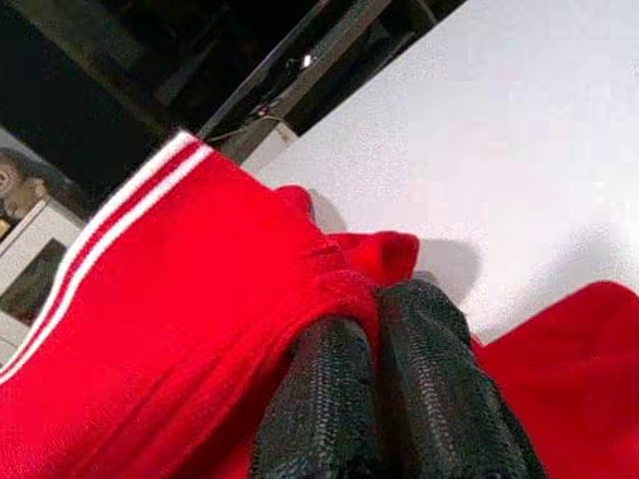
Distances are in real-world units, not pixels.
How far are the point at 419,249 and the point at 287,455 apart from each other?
28.7cm

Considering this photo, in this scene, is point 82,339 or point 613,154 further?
point 613,154

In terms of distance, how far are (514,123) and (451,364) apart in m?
0.33

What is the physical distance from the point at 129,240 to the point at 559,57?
358mm

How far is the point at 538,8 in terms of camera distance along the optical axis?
17.60 inches

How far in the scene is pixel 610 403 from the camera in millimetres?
182

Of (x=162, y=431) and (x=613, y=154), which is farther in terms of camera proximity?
(x=613, y=154)

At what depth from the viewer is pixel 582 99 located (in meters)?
0.32

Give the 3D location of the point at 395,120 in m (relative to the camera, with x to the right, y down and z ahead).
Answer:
(0.075, -0.116, 0.505)

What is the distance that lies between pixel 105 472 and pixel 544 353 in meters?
0.18

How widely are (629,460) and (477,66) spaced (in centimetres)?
37.0

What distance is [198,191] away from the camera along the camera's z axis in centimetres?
12.4

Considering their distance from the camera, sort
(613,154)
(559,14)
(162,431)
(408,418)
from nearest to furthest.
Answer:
(408,418), (162,431), (613,154), (559,14)

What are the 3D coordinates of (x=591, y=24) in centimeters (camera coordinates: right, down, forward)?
(19.8, -15.6, 37.1)

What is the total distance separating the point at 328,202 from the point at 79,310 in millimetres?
381

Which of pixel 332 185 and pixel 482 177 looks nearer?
pixel 482 177

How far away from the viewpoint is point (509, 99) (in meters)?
0.38

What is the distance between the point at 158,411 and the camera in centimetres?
9.3

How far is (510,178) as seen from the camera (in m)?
0.32

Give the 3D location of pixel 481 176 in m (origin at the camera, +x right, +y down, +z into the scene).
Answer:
(0.109, -0.042, 0.342)

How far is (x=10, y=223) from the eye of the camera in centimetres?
141.3

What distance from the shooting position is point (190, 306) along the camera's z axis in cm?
10.6

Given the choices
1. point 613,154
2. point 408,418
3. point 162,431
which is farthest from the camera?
point 613,154
